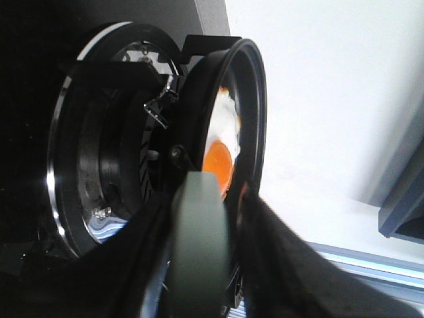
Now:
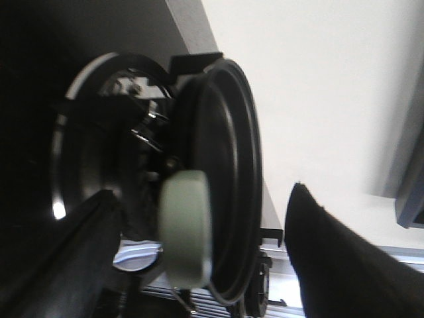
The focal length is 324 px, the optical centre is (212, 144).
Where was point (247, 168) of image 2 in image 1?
[247, 160]
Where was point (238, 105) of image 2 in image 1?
[249, 94]
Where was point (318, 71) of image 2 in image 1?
[327, 71]
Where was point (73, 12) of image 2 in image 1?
out of view
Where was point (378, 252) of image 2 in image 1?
on the gripper
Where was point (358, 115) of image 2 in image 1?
[359, 121]
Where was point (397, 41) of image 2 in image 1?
[412, 51]
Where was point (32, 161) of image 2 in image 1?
[31, 123]
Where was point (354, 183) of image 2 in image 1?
[343, 187]
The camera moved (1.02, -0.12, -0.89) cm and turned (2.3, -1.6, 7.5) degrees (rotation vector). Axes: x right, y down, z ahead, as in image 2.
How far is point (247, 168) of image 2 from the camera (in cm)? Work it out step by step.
In image 1: (247, 160)
Lens distortion: small
Corrected for the turn = (247, 160) rotated by (-2.3, 1.6, -7.5) degrees = (259, 168)
Parallax in x = 259 − 247 = 12 px
Pixels from centre = 259 − 212 = 47 px
Depth = (focal length × move right − pixels from centre × move ahead) / parallax = (324 × 1.02 − 47 × (-0.89)) / 12 = (330.48 − (-41.83)) / 12 = 372.31 / 12 = 31.0 cm
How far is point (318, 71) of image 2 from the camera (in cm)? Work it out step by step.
In image 1: (327, 71)
Lens distortion: small
Corrected for the turn = (327, 71) rotated by (-2.3, 1.6, -7.5) degrees = (326, 69)
Parallax in x = 326 − 318 = 8 px, too small to triangulate
Depth ≈ 49.7 cm
